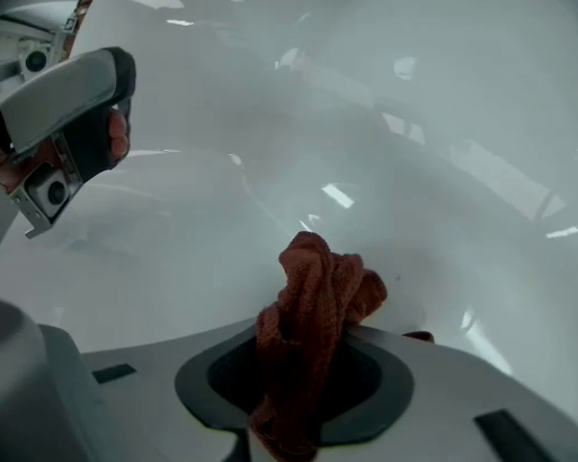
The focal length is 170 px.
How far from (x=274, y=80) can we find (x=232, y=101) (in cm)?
6.7

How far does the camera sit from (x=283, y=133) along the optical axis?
0.203 m

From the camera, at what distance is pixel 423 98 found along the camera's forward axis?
10.0 cm

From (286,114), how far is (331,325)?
0.239 meters

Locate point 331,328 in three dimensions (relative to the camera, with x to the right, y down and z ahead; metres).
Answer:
(0.020, 0.048, 0.074)

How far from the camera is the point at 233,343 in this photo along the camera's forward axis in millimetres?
67

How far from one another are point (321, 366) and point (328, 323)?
2.4 centimetres

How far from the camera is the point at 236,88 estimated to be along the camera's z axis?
20.5 cm

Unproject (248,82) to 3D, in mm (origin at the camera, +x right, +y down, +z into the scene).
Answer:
(-63, -216, 202)

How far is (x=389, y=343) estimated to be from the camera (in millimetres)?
60

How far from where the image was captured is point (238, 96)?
0.208 m

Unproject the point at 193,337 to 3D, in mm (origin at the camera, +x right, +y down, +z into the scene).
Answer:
(-46, 49, 67)

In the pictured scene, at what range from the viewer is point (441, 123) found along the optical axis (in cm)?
9.3

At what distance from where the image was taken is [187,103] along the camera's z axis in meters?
0.209

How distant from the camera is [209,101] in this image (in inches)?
8.29
